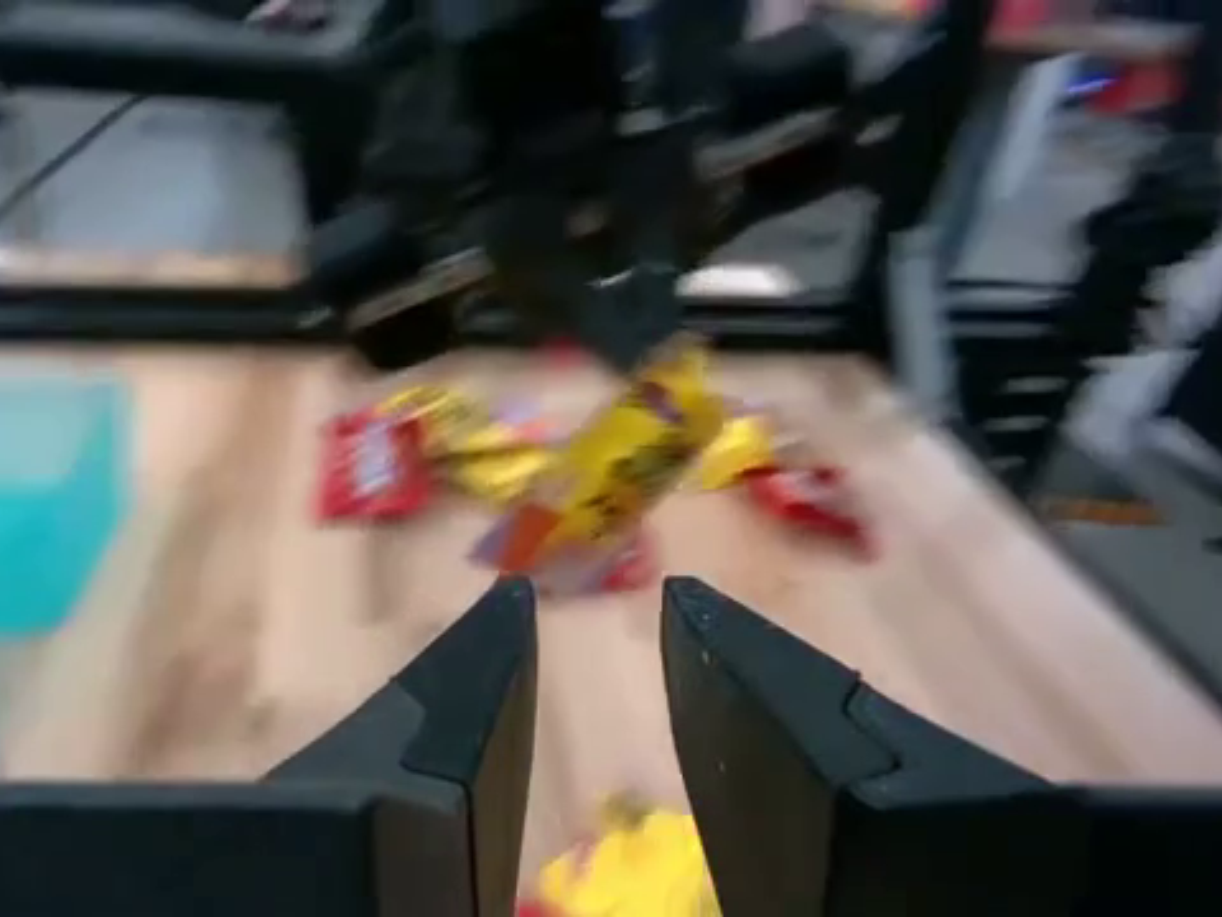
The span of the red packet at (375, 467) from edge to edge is 6.2 cm.
